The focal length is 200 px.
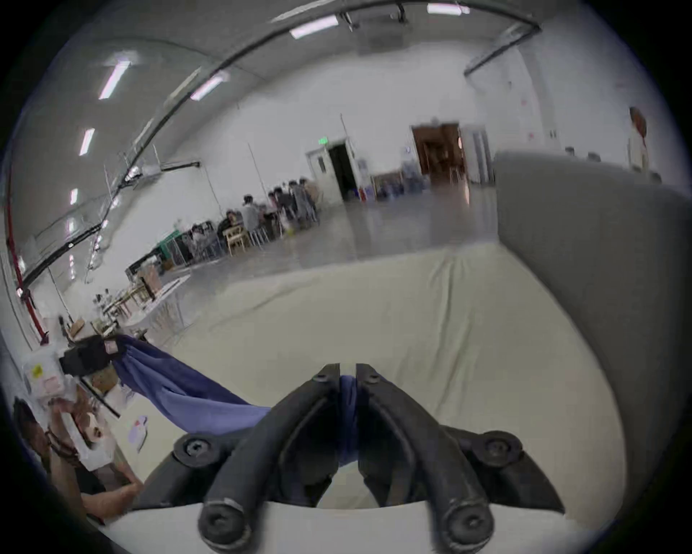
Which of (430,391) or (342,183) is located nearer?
(430,391)

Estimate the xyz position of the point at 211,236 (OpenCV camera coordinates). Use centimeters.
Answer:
(-400.4, -122.4, 517.5)

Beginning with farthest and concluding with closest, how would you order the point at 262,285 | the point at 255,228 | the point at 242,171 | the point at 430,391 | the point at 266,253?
the point at 242,171
the point at 255,228
the point at 266,253
the point at 262,285
the point at 430,391

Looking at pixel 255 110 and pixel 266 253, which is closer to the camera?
pixel 266 253

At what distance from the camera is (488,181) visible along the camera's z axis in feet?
15.22

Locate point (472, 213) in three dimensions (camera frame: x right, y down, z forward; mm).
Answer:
(2259, -1137, 3088)

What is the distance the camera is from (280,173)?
6.40 m

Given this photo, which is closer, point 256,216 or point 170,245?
point 256,216

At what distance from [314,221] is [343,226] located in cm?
136.0

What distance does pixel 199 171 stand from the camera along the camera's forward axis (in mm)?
6510

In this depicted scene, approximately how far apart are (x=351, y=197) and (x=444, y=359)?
715.1cm

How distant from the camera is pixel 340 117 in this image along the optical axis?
524.3 centimetres

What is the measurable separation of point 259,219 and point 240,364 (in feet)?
15.35

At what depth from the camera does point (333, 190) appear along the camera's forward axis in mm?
6657

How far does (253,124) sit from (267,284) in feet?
24.52

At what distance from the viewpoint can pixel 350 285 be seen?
102.8 cm

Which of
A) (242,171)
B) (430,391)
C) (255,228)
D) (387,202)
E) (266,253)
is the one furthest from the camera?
(242,171)

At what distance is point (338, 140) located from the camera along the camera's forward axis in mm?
5658

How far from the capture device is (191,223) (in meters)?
7.74

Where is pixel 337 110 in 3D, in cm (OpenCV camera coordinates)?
(-25.6, -530.4, 513.4)

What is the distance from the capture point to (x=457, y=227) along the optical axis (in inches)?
105.72

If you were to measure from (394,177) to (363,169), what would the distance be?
1053 mm

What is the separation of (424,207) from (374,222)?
1203 mm
